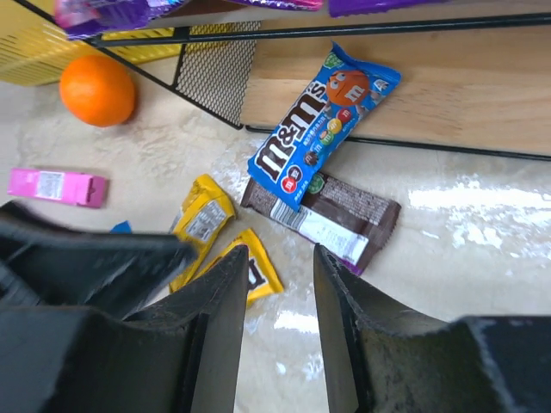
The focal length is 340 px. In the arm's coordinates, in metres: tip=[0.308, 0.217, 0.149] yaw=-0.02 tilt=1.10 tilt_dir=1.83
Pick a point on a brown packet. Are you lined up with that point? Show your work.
Brown packet: at (341, 217)
Where the gripper would land if lowered vertically: (358, 256)
Offset right in the image ≈ -0.011 m
Offset up in the image ≈ 0.031 m
Image right, in the arm's axes = (cos(yaw), sin(yaw)) = (cos(-0.02), sin(-0.02)) = (1.000, -0.020)
Image up, in the arm's axes = (-sin(yaw), cos(yaw)) = (0.020, 1.000)
Move = offset right * image right + offset up * image up = -0.011 * (1.000, -0.020) + 0.031 * (0.020, 1.000) = (-0.010, 0.031) m
New position = tip + move = (0.308, 0.217) + (-0.010, 0.031) = (0.298, 0.248) m
Distance to move = sqrt((-0.010)^2 + 0.031^2) = 0.033 m
Lined up (within 0.02 m)? 0.033 >= 0.02, so no
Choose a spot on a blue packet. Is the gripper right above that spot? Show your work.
Blue packet: at (349, 86)
Where the gripper would land if lowered vertically: (358, 256)
Offset right in the image ≈ 0.007 m (measured in the arm's xy plane; from this camera angle, the point appears left of the landing spot)
Offset up in the image ≈ 0.122 m
Image right, in the arm's axes = (cos(yaw), sin(yaw)) = (cos(-0.02), sin(-0.02)) = (1.000, -0.020)
Image up, in the arm's axes = (-sin(yaw), cos(yaw)) = (0.020, 1.000)
Move = offset right * image right + offset up * image up = 0.007 * (1.000, -0.020) + 0.122 * (0.020, 1.000) = (0.009, 0.122) m
New position = tip + move = (0.308, 0.217) + (0.009, 0.122) = (0.317, 0.339) m
Distance to move = sqrt(0.009^2 + 0.122^2) = 0.122 m
Lined up (within 0.02 m)? 0.122 >= 0.02, so no
